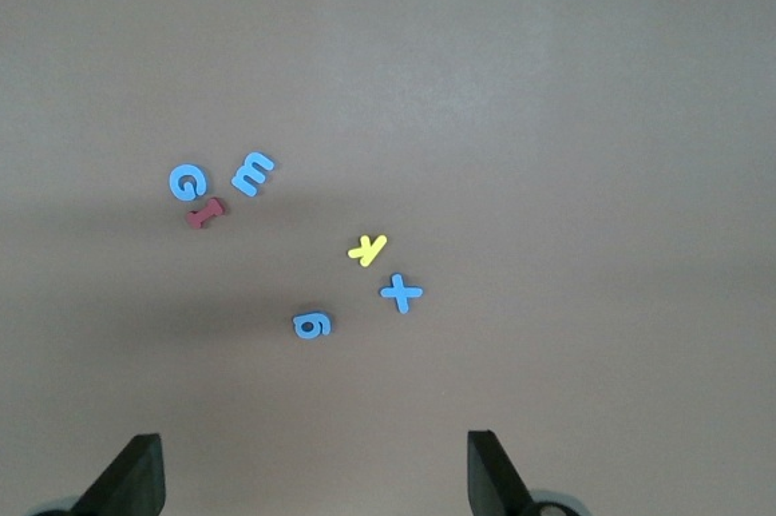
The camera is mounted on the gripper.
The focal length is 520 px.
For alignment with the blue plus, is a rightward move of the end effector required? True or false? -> True
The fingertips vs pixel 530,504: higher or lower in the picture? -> Higher
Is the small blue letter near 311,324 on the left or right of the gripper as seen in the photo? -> Left
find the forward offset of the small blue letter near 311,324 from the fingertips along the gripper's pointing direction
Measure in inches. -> Around 12.5 in
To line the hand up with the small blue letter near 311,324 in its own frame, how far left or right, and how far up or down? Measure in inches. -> Left by 0.9 in; down by 1.8 in
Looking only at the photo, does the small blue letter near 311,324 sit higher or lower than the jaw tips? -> Higher
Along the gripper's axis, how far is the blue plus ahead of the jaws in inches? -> Around 12.2 in
